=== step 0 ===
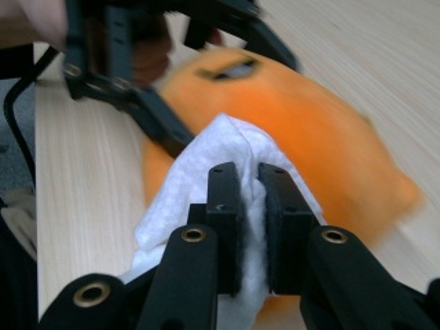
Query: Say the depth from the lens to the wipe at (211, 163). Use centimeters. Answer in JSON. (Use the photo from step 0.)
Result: {"estimate_cm": 9.9}
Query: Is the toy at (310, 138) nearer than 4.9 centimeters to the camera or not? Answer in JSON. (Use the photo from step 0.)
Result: {"estimate": false}
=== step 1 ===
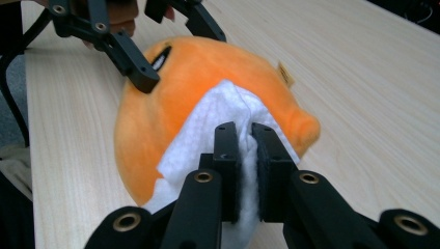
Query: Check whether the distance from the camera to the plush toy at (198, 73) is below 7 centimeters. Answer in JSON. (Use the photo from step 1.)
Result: {"estimate": false}
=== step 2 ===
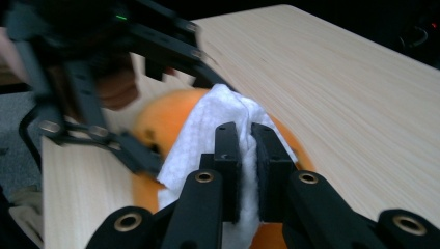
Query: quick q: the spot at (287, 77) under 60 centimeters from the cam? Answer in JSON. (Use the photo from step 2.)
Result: {"estimate": true}
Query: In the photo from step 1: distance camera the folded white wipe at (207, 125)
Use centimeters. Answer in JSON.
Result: {"estimate_cm": 9.7}
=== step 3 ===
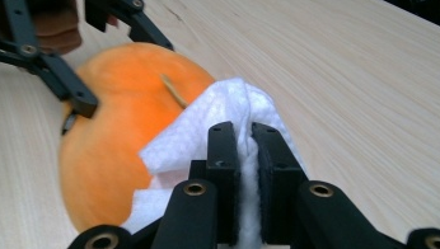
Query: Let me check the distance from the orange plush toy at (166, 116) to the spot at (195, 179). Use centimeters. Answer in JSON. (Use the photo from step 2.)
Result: {"estimate_cm": 5.7}
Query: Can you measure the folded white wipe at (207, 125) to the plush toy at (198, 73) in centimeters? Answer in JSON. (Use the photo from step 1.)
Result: {"estimate_cm": 3.6}
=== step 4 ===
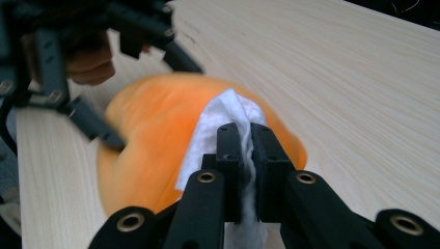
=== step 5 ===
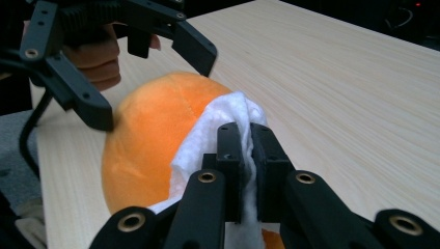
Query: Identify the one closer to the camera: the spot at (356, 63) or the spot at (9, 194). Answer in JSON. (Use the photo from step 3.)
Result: {"estimate": "spot at (9, 194)"}
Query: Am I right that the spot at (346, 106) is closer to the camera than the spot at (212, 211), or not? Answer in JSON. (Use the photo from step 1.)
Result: {"estimate": false}
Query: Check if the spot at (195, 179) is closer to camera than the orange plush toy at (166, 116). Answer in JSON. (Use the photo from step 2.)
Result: {"estimate": true}
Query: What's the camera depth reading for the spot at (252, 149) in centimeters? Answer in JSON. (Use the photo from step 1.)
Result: {"estimate_cm": 9.1}
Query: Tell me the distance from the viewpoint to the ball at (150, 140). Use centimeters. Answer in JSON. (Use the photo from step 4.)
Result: {"estimate_cm": 9.9}
